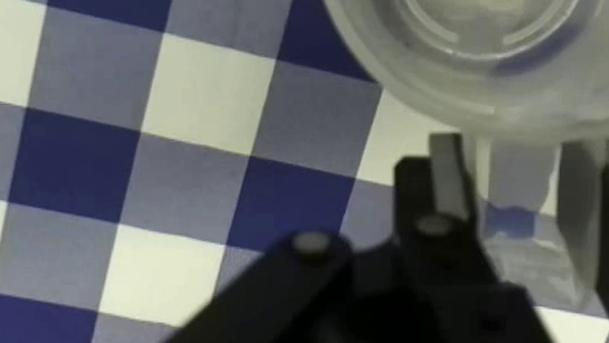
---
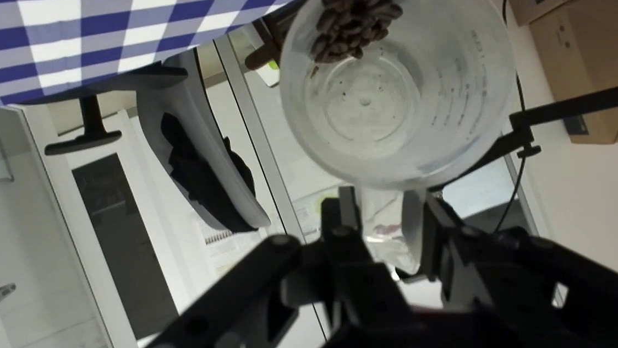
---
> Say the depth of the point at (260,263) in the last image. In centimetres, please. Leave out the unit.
11.1
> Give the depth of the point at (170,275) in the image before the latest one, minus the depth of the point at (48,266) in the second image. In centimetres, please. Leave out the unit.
-202.8
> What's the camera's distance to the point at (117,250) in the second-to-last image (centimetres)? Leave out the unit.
34.8
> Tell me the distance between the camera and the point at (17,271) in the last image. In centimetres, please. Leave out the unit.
215.4
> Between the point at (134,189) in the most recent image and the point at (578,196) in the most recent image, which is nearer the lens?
point at (578,196) in the most recent image
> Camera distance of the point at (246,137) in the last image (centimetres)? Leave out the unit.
256.4
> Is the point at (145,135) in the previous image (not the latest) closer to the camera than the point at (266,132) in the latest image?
Yes.
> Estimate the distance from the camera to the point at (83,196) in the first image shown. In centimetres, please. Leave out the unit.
33.9
